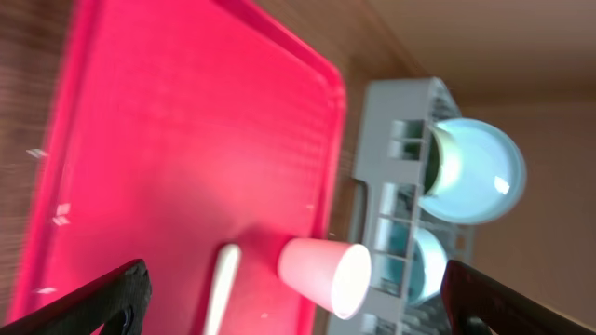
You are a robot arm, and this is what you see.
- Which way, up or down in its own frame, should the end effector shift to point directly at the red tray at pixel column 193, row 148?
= down
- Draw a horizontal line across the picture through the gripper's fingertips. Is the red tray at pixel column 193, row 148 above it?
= yes
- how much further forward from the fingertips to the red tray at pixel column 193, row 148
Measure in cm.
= 16.6
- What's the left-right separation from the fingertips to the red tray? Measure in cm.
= left by 8.9
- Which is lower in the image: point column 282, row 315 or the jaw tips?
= point column 282, row 315
